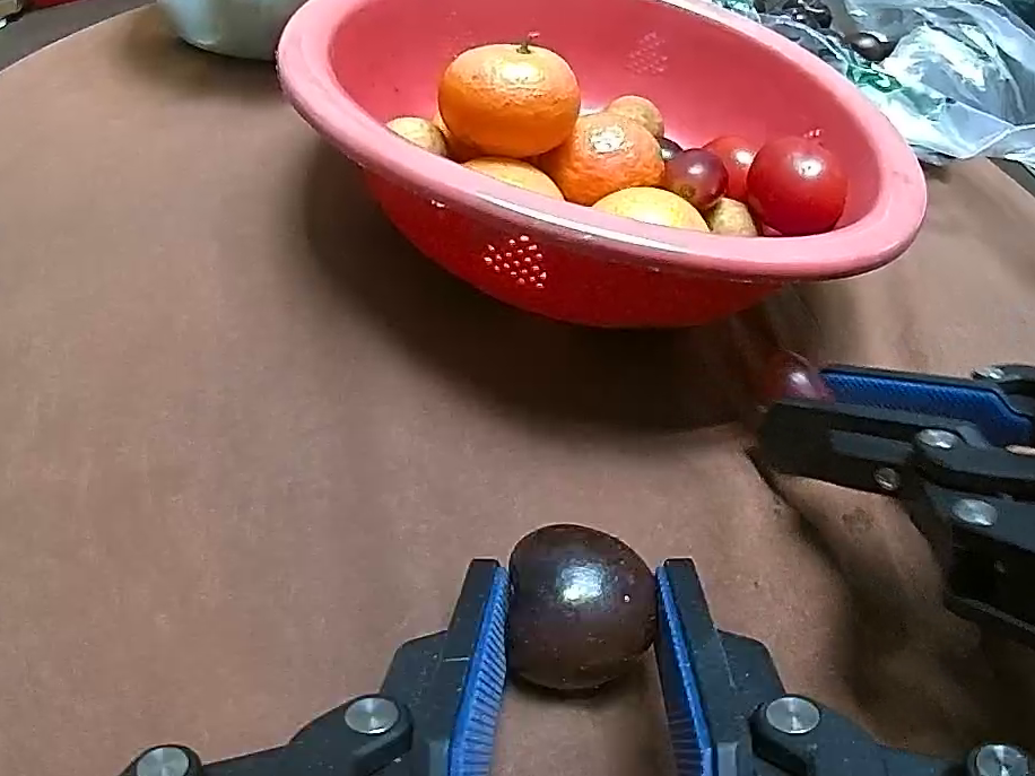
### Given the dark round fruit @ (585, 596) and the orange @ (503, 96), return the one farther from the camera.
orange

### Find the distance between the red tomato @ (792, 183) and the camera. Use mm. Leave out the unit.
191

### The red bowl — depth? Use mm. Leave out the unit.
192

